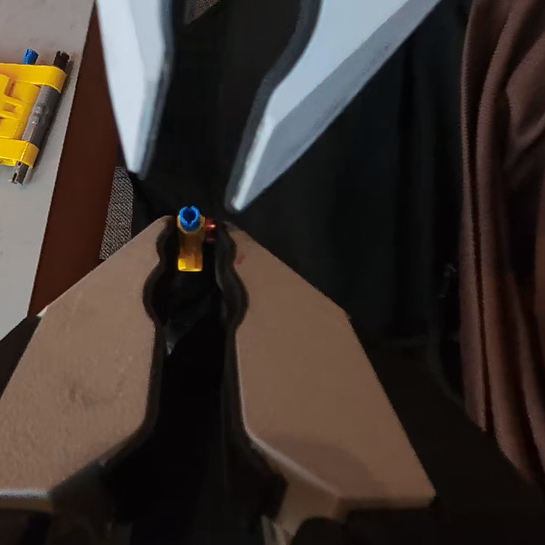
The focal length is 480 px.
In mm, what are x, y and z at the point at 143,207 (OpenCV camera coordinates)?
(-56, -27, 192)

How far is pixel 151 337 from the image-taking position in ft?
0.290

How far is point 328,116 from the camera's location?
97mm

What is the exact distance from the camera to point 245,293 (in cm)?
10.2

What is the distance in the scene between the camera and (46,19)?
0.192m

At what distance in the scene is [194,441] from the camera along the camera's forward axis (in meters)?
0.208

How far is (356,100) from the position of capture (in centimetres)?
23.4

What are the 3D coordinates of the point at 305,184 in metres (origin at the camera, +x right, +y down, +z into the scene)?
(0.013, -0.043, 0.236)

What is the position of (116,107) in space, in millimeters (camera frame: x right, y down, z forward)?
(-34, -35, 97)

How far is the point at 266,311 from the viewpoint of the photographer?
97mm

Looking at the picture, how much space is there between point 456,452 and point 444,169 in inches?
6.50

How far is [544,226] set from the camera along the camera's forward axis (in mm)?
160

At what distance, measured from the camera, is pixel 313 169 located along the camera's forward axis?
0.773 feet
